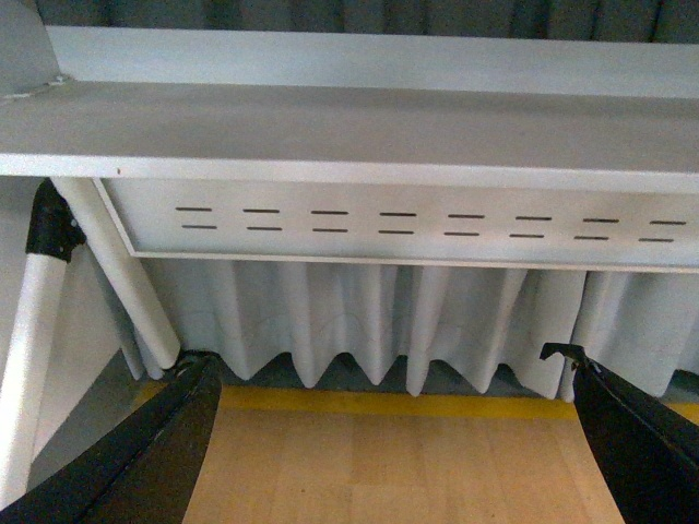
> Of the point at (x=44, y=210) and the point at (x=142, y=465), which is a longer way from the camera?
the point at (x=44, y=210)
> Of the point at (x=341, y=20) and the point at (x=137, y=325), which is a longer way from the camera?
the point at (x=137, y=325)
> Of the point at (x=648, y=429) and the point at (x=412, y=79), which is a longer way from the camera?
the point at (x=412, y=79)
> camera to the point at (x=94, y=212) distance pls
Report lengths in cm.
around 49.8 centimeters
